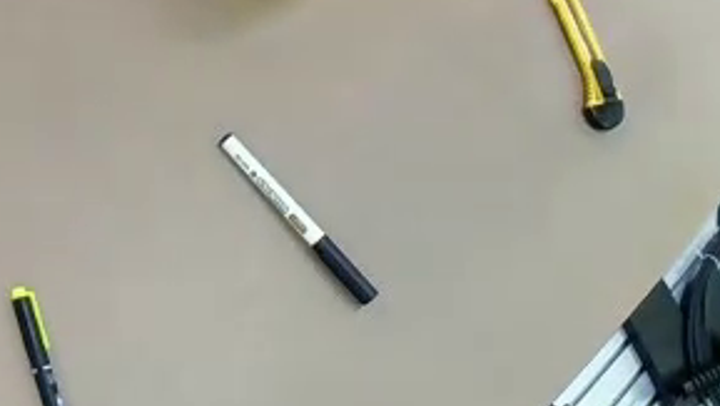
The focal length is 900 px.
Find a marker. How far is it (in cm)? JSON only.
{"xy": [305, 225], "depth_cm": 55.7}
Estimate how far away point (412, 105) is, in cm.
61.6
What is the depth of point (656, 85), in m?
0.693
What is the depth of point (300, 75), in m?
0.599
